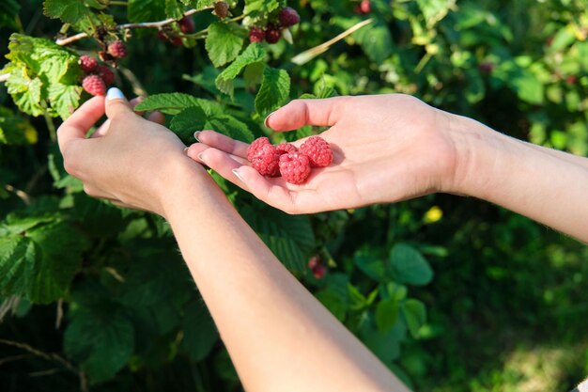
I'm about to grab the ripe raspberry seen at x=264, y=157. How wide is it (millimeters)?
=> 22 millimeters
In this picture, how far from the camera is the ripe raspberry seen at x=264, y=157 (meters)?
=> 0.437 meters
